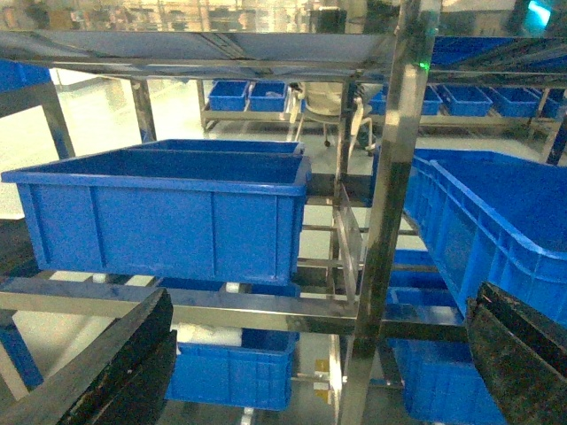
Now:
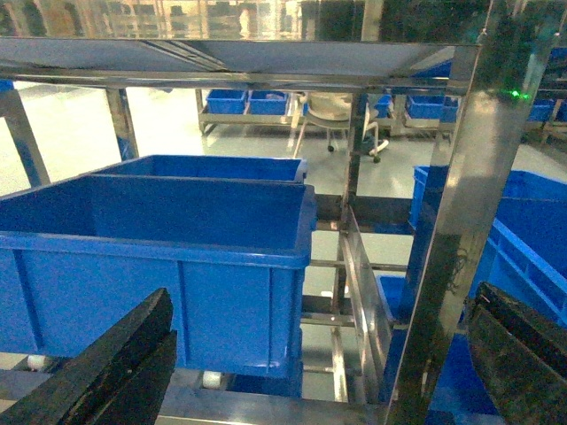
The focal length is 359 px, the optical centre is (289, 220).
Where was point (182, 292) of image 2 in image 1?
[213, 217]
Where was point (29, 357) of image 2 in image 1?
[94, 275]
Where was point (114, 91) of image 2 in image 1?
[138, 82]
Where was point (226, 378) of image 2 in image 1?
[244, 288]
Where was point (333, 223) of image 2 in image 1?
[328, 199]
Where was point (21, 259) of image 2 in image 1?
[95, 194]
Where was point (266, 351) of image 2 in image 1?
[273, 264]
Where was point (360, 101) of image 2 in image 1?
[349, 92]
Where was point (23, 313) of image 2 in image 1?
[93, 238]
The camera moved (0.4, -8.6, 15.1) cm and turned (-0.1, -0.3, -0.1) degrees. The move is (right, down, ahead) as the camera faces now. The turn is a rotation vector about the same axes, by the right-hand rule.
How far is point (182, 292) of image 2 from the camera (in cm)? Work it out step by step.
Match in image 1: (213, 217)
Lens distortion: small
With the camera's turn undone = (213, 217) rotated by (0.1, 0.3, 0.1) degrees = (215, 216)
Shift in y = 216 - 292 = -76 px
Pixels from centre = 216 - 220 = -4 px
Depth = (focal length * move down - pixels from centre * move ahead) / shift = (359 * (-8.6) - (-4) * 15.1) / (-76) = (-3087.4 - (-60.4)) / (-76) = -3027 / (-76) = 39.8 cm
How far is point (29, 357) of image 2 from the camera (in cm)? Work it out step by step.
Match in image 1: (94, 275)
Lens distortion: small
With the camera's turn undone = (94, 275) rotated by (0.1, 0.3, 0.1) degrees = (96, 274)
Shift in y = 274 - 357 = -83 px
Pixels from centre = 274 - 220 = 54 px
Depth = (focal length * move down - pixels from centre * move ahead) / shift = (359 * (-8.6) - 54 * 15.1) / (-83) = (-3087.4 - 815.4) / (-83) = -3902.8 / (-83) = 47.0 cm
